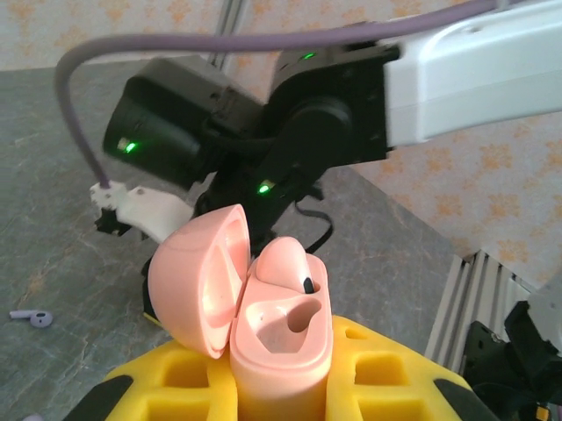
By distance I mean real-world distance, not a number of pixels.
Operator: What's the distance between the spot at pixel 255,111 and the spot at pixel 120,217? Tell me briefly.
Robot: Around 14 centimeters.
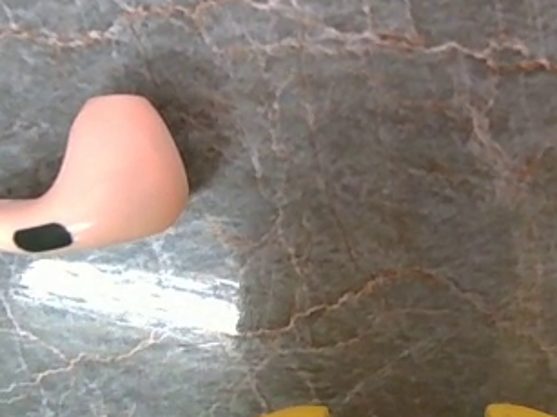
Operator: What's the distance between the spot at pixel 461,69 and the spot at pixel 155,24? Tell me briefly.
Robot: Around 4 centimeters.
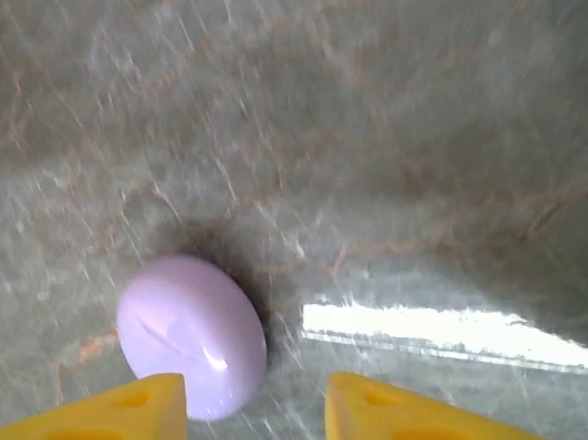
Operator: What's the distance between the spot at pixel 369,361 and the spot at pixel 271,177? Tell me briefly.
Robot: Around 5 centimeters.
